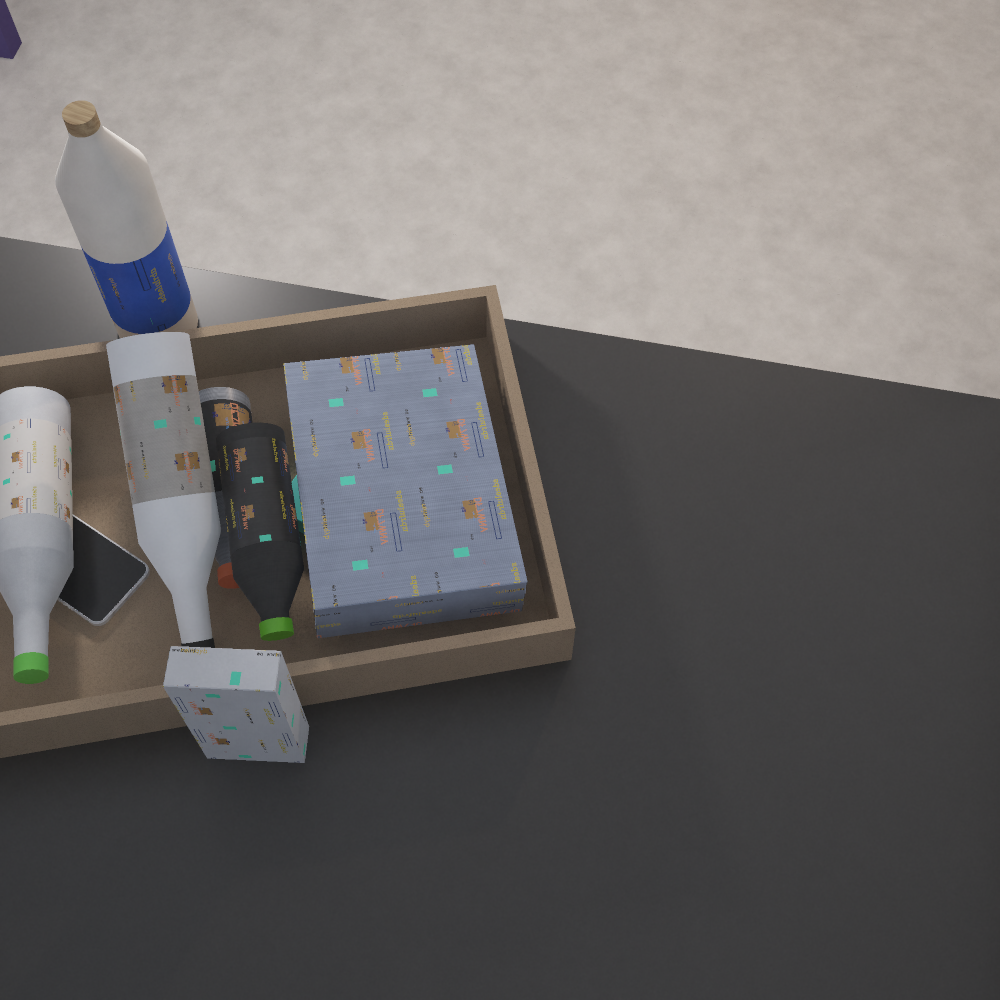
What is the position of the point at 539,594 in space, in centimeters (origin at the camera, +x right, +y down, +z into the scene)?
(3.9, 9.3, 126.6)

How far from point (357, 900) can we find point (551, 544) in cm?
36.2

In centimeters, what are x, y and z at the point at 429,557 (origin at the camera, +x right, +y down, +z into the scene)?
(-6.5, 5.3, 118.8)

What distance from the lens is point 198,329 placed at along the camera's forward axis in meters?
1.33

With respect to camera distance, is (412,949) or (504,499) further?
(504,499)

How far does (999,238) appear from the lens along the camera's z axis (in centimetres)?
260.8

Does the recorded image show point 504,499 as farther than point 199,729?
Yes

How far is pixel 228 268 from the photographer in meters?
2.57

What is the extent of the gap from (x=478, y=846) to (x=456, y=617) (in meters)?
0.21

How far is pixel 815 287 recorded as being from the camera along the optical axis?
2546 millimetres

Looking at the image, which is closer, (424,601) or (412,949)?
(412,949)

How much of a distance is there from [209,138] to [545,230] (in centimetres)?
75.1

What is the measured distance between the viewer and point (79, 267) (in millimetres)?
1469

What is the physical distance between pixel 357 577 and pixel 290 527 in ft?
0.26

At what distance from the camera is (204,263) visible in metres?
2.57

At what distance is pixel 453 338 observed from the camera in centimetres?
141.0

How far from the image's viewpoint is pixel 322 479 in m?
1.23

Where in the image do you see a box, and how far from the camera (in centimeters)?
(401, 491), 122.6 centimeters
